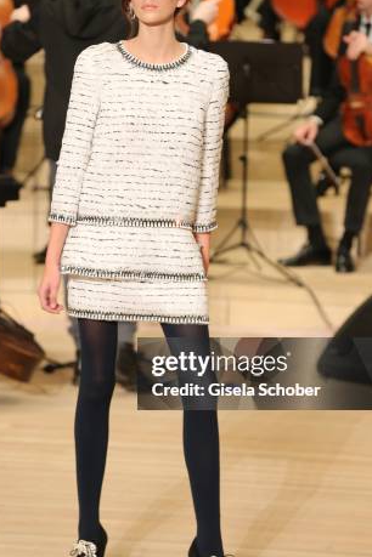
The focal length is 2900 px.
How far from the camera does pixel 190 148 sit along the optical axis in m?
5.70

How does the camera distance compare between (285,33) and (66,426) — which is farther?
(285,33)

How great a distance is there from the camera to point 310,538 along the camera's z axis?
6.75 m

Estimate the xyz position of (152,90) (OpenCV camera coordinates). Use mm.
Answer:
(-65, -366, 5634)

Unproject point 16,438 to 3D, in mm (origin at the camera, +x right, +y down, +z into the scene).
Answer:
(-480, 454, 8217)

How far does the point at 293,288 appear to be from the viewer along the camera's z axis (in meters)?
12.0

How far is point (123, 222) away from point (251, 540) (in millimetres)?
1258

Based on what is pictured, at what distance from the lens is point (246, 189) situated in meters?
13.7

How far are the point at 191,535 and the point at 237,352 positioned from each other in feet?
3.81

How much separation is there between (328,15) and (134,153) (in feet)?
27.3

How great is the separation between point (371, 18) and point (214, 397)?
24.1 feet

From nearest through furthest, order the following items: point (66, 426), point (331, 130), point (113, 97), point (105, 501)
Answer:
point (113, 97) → point (105, 501) → point (66, 426) → point (331, 130)

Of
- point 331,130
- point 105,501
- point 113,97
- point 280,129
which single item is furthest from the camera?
point 280,129

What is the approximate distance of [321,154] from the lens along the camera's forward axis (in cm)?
1282

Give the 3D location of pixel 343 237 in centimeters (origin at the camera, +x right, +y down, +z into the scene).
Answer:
(69, -18, 1268)

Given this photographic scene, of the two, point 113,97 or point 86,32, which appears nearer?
point 113,97

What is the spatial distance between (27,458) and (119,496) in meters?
0.65

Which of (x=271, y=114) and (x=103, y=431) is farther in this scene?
(x=271, y=114)

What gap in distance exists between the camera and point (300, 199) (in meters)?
12.9

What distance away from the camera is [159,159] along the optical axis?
5.66 m

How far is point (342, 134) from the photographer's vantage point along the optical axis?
12789 millimetres

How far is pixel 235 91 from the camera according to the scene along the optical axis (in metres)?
11.9

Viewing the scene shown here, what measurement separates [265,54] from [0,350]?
338cm
